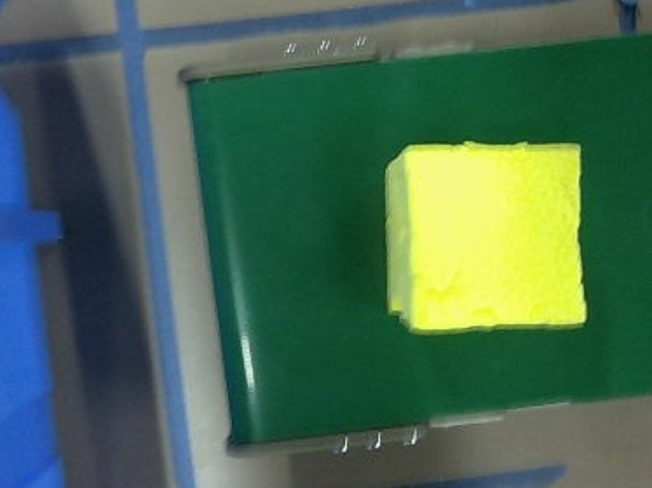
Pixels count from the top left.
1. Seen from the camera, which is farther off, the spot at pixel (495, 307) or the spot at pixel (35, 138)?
the spot at pixel (35, 138)
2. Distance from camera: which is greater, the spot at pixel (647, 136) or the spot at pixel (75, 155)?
the spot at pixel (75, 155)
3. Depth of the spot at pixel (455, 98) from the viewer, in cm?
approx. 32.1 centimetres
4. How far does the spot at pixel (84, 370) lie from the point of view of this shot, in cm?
approx. 39.2 centimetres
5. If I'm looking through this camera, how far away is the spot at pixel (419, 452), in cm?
approx. 39.6 centimetres
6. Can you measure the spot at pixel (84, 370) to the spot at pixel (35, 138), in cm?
approx. 11.4 centimetres
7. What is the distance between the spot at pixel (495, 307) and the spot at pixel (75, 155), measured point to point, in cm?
approx. 21.4 centimetres
